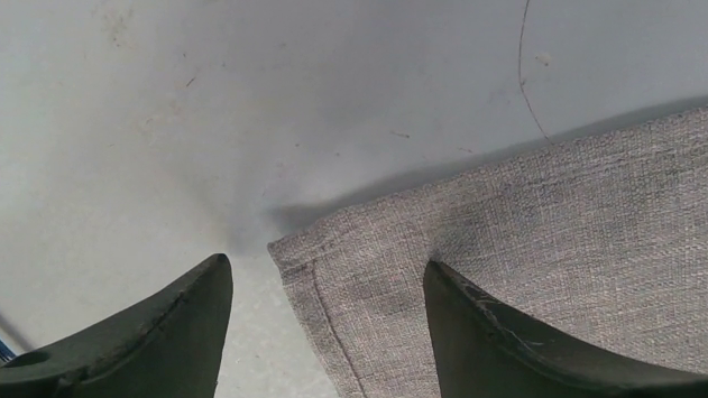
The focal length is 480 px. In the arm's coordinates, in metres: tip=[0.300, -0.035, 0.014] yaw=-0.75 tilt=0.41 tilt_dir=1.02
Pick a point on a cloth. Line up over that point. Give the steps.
Cloth: at (625, 231)
Going straight down, the gripper lands at: (325, 263)
Error right in the image: about 0.088 m
Error up in the image: about 0.016 m
Image right, in the arm's axes = (cos(yaw), sin(yaw)) = (cos(-0.75), sin(-0.75)) = (0.732, -0.682)
Image up, in the arm's axes = (-sin(yaw), cos(yaw)) = (0.682, 0.732)
Move = error right * image right + error up * image up = 0.088 * (0.732, -0.682) + 0.016 * (0.682, 0.732) = (0.075, -0.048) m
Target = tip + move = (0.300, -0.035) + (0.075, -0.048) = (0.375, -0.083) m
Distance to move = sqrt(0.075^2 + (-0.048)^2) = 0.089 m
Lined up before moving (within 0.02 m)? 0.089 >= 0.02, so no
